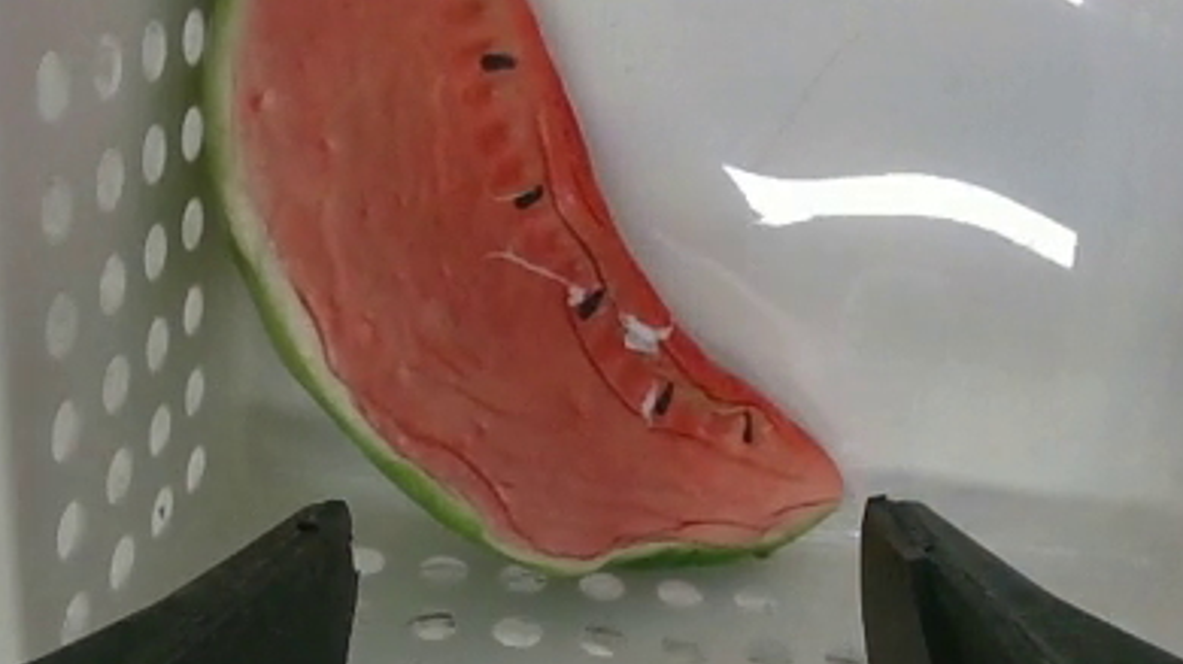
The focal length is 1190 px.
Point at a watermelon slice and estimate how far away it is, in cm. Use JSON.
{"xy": [450, 289], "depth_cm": 18.6}
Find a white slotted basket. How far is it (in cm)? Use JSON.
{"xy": [1084, 40], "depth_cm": 20.9}
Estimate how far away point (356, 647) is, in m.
0.196
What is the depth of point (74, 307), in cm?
14.6
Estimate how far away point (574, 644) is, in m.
0.205
